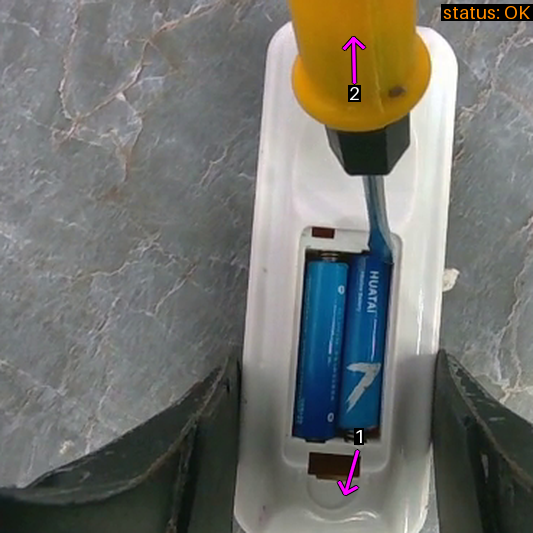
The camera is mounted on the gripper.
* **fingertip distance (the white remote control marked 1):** 1.2 in
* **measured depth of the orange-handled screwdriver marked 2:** 2.4 in
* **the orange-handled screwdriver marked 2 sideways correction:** right 0.1 in
